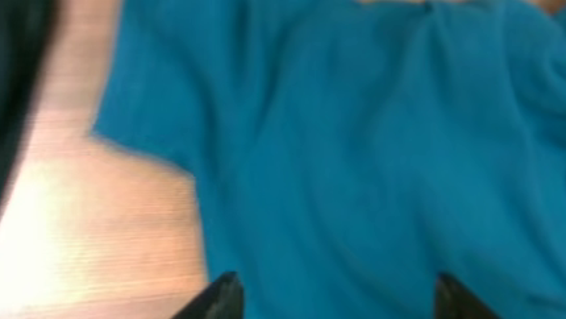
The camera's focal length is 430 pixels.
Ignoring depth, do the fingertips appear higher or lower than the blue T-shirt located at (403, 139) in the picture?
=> The fingertips are lower in the picture.
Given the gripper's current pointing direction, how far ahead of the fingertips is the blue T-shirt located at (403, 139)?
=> Looks like 27.6 centimeters.
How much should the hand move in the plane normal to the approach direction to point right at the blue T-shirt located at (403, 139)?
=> You'd move 5.5 centimeters right and 9.6 centimeters down.
